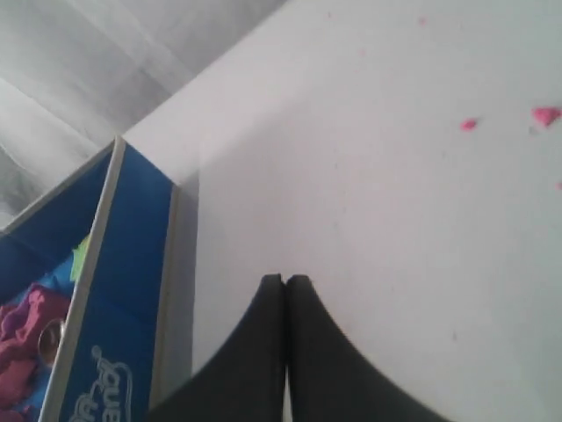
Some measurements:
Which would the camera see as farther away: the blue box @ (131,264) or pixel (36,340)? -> Pixel (36,340)
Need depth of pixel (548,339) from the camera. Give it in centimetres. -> Roughly 20.6 centimetres
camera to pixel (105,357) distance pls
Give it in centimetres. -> Roughly 32.1 centimetres
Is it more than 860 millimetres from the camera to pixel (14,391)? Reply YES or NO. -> NO
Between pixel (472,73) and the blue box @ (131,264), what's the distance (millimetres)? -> Roughly 332 millimetres
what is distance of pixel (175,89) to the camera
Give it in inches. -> Roughly 34.4 inches
